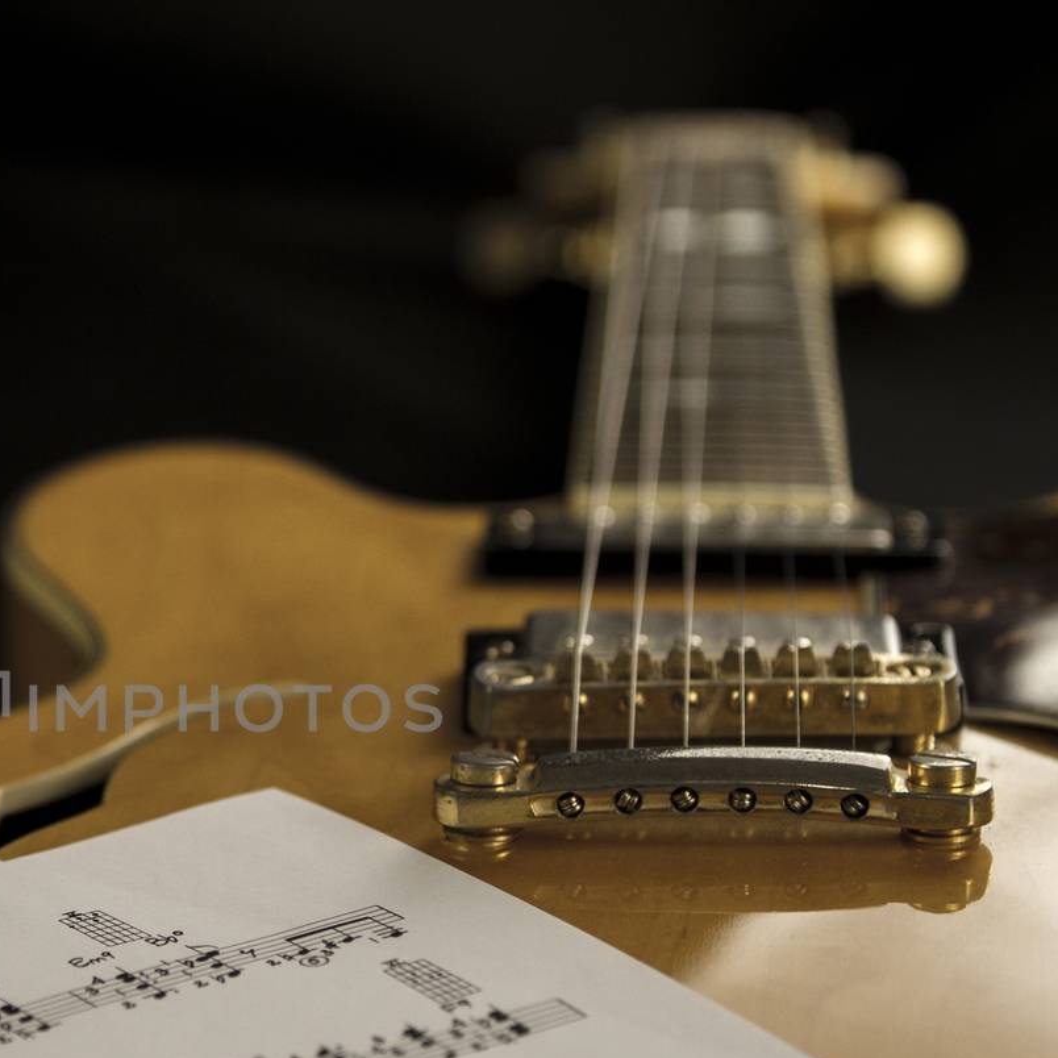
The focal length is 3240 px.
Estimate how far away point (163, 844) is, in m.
0.573
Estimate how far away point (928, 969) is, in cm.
52.0
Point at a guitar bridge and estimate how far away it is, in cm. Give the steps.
Pixel: (712, 788)
Endpoints: (434, 788), (994, 796)
Apparent size = sqrt((994 - 434)^2 + (796 - 788)^2) = 560 px
Real size ≈ 9.8 cm
Depth = focal length * real size / apparent size = 3240 * 9.8 / 560 = 56.7 cm
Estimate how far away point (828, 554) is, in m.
0.695
